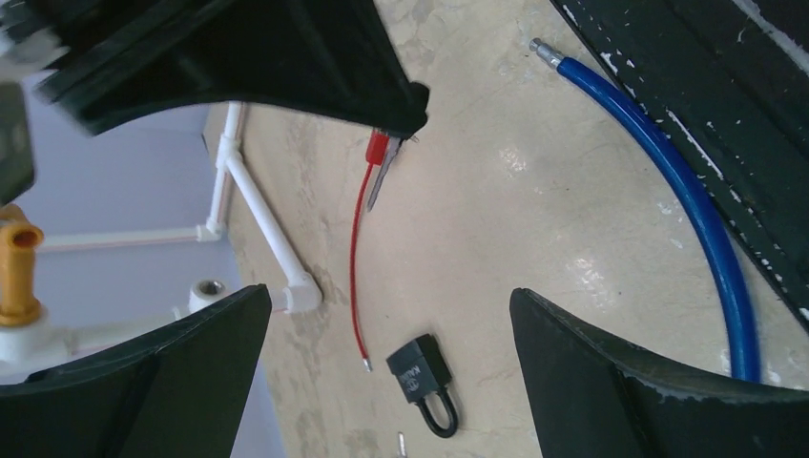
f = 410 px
The lateral move that lines the hand up with the black padlock near (417, 364) is 0.014 meters to the right.
The forward distance from the fingertips along the gripper's axis to the black padlock near (417, 364) is 0.076 meters.
